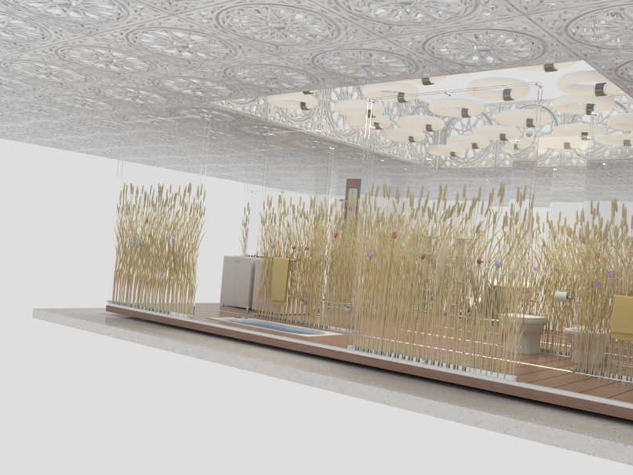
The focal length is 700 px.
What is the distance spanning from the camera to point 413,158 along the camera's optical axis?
270 inches

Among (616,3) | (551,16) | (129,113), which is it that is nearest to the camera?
(616,3)

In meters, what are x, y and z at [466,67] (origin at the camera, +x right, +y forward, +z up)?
(1.38, 6.52, 1.57)

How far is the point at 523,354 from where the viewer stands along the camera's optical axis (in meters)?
8.10

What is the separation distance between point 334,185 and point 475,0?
438 cm

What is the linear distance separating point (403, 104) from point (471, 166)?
3.33 feet

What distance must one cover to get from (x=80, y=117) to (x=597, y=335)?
26.9 ft

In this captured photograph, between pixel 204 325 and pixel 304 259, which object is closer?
pixel 204 325

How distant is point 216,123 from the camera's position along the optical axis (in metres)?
10.5

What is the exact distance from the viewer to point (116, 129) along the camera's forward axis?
1194 centimetres

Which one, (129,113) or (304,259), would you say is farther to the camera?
(129,113)

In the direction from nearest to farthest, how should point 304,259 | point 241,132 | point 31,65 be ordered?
point 31,65
point 304,259
point 241,132

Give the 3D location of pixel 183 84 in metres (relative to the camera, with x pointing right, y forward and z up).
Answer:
(-1.55, 8.12, 1.78)

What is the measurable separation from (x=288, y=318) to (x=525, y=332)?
3.05 m

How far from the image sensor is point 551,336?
8.41 metres

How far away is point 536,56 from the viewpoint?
603 centimetres

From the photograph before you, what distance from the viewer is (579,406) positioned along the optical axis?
573 centimetres

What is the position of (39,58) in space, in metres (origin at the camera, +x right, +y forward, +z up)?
(-2.99, 7.48, 1.93)

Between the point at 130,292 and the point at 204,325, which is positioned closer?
the point at 204,325

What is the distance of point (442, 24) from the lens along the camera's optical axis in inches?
213

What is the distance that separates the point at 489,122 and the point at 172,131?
449cm

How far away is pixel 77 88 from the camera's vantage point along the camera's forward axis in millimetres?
8802

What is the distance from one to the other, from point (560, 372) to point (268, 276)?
4.21 meters
